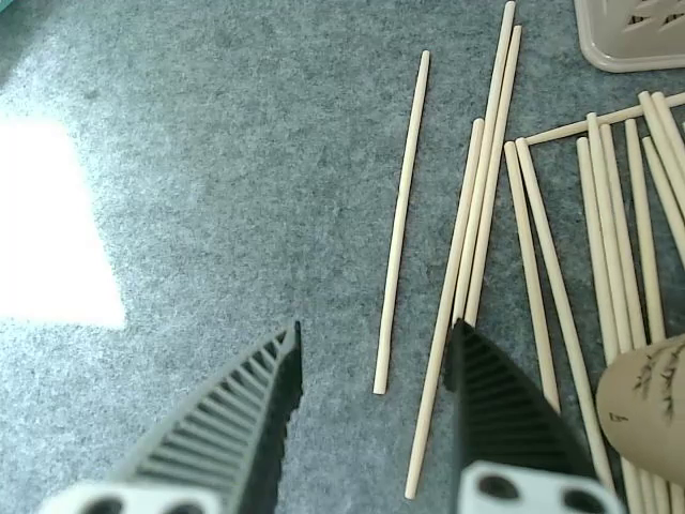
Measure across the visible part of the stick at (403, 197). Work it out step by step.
Physical size ≈ 19.4 cm
Edges: (378, 393), (423, 52)
Apparent size = √((423 − 378)² + (393 − 52)²) = 344 px
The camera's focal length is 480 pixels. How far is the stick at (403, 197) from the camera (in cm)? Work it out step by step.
Distance from the camera = focal length × physical size / apparent size = 480 × 19.4 / 344 = 27.1 cm
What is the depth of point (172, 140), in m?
0.296
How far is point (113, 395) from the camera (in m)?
0.258
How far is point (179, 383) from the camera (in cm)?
25.4
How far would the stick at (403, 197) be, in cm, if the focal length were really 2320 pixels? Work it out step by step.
Distance from the camera = focal length × physical size / apparent size = 2320 × 19.4 / 344 = 130.8 cm
